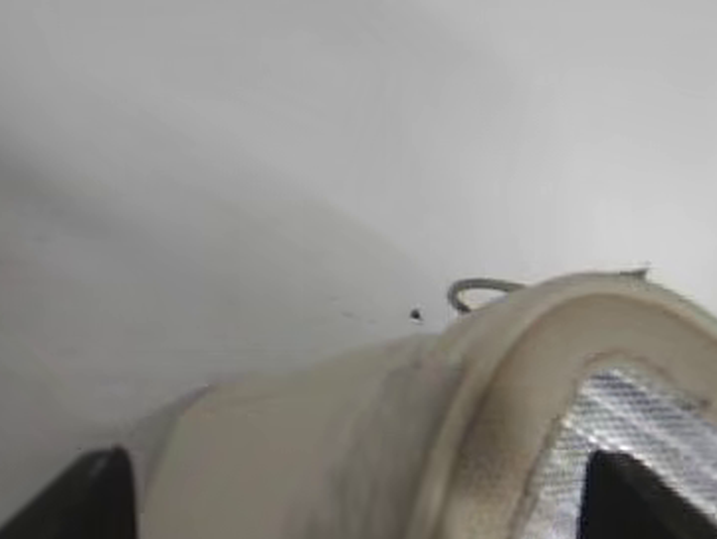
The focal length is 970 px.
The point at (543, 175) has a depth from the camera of 33 centimeters.
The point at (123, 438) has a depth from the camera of 27 centimeters.
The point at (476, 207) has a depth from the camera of 32 centimeters.
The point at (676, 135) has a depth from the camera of 36 centimeters.
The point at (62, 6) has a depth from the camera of 28 centimeters.
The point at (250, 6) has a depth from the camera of 31 centimeters.
